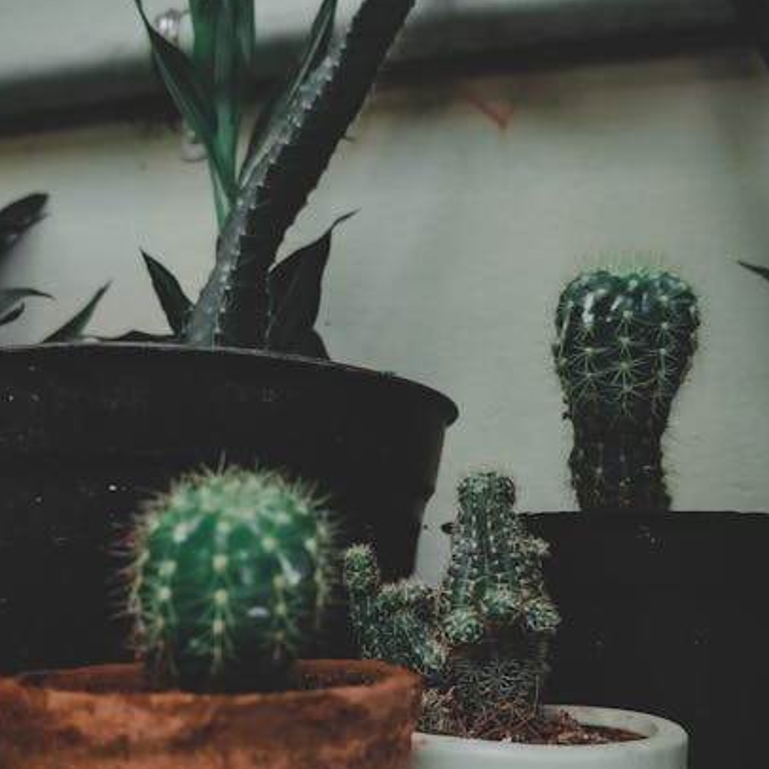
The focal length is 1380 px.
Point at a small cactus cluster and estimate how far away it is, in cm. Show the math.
Position in the image: (464, 612)
Edge pixels: (444, 732), (489, 472)
Apparent size = √((489 - 444)² + (732 - 472)²) = 264 px
Actual size ≈ 6.7 cm
Distance = focal length · actual size / apparent size = 1380 · 6.7 / 264 = 35.0 cm
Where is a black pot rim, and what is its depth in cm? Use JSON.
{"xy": [177, 357], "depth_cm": 35.2}
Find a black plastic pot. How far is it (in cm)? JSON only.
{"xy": [122, 457], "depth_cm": 35.8}
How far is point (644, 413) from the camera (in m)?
0.402
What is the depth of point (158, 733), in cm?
26.3
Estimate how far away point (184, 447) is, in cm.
35.8
